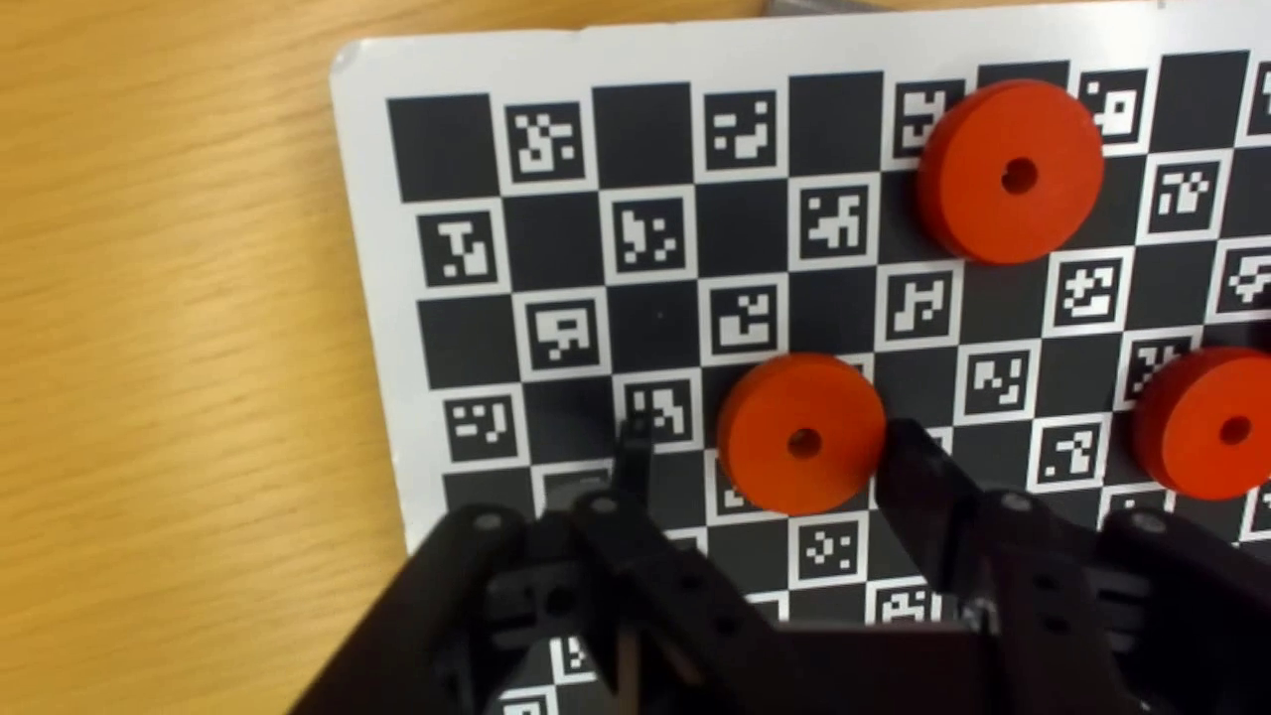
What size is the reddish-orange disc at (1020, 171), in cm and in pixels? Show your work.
Physical size ≈ 3.7 cm
Edges: (918, 171), (1102, 171)
Size in the image = 1102 - 918 = 184 px
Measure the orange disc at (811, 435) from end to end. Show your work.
Physical size ≈ 3.7 cm
Edges: (720, 415), (881, 451)
Size in the image = √((881 - 720)² + (451 - 415)²) = 165 px
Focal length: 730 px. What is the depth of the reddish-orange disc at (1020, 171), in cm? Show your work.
Distance from the camera = focal length · physical size / size in the image = 730 · 3.7 / 184 = 14.7 cm
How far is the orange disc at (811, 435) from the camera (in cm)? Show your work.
Distance from the camera = focal length · physical size / size in the image = 730 · 3.7 / 165 = 16.4 cm
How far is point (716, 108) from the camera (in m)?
0.15
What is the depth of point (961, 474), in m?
0.14
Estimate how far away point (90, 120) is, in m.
0.16
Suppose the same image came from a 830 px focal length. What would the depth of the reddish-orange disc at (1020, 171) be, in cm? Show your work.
Distance from the camera = focal length · physical size / size in the image = 830 · 3.7 / 184 = 16.7 cm
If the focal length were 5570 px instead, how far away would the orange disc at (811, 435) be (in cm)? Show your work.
Distance from the camera = focal length · physical size / size in the image = 5570 · 3.7 / 165 = 124.9 cm
